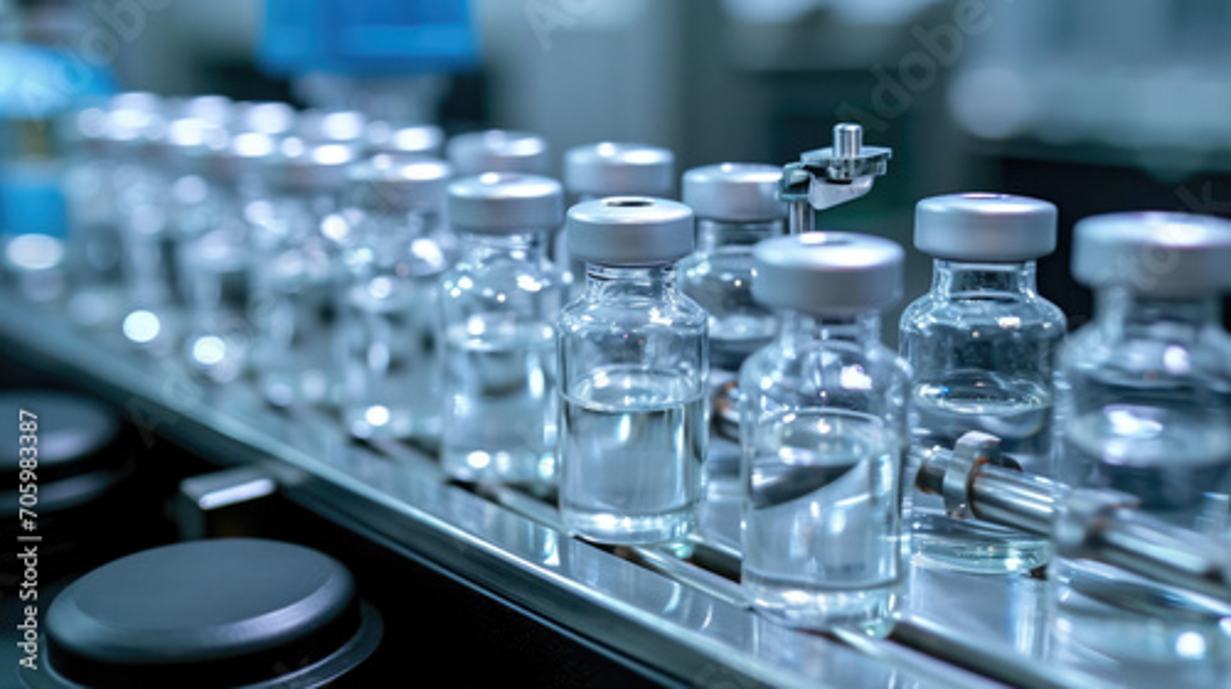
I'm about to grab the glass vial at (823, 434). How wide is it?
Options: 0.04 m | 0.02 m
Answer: 0.02 m
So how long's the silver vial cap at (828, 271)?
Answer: 0.02 m
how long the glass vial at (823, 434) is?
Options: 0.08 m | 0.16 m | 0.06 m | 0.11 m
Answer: 0.06 m
